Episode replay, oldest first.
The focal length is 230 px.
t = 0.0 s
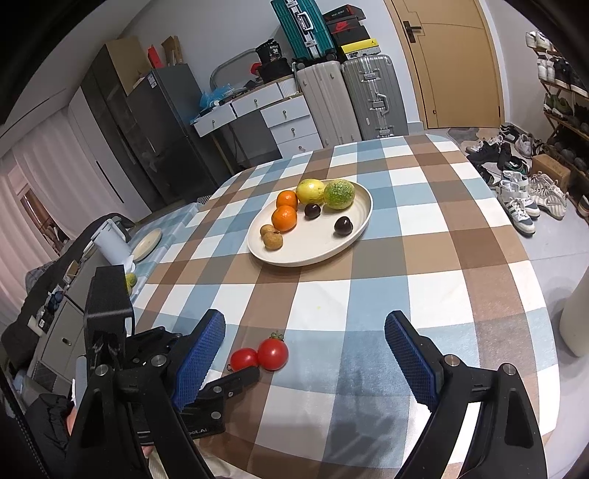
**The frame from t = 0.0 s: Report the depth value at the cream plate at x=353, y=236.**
roughly 27.8 centimeters

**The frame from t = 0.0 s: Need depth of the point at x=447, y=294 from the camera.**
roughly 20.6 centimeters

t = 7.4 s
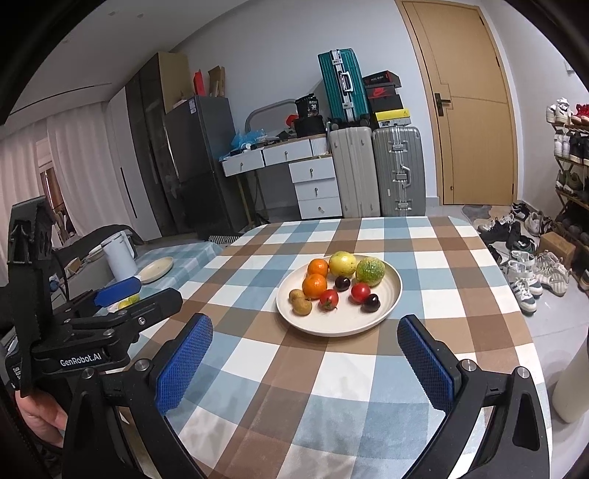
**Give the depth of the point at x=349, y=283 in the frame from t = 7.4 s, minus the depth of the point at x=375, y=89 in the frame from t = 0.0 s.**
-88.3 centimeters

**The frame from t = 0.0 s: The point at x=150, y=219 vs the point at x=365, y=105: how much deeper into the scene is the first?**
roughly 138.2 centimeters

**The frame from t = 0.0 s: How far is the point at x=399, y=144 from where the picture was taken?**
roughly 50.5 centimeters

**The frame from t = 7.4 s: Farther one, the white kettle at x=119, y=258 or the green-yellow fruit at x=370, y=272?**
the white kettle

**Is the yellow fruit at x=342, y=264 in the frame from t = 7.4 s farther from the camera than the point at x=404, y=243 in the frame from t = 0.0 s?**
yes

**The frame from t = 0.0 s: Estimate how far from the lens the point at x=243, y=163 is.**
roughly 239.2 centimeters

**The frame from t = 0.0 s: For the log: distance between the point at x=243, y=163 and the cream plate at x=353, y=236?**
roughly 247.7 centimeters

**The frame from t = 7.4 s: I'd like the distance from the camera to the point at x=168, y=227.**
roughly 294.9 centimeters

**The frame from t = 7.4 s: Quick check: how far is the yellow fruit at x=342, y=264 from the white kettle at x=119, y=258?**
roughly 110.4 centimeters

